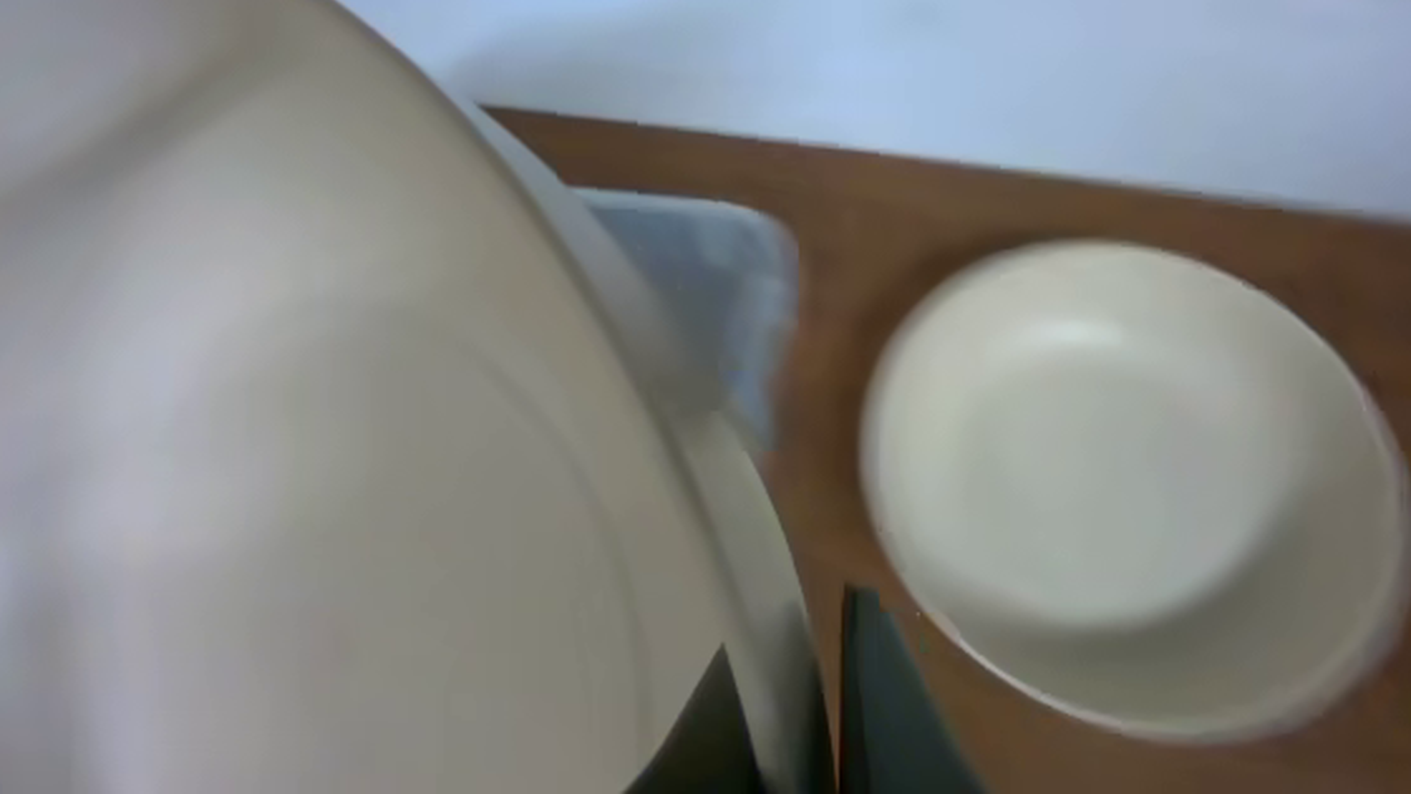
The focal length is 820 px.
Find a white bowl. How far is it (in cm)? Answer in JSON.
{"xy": [1142, 507], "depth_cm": 36.0}
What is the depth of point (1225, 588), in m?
0.339
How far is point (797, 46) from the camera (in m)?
0.426
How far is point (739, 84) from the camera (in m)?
0.460
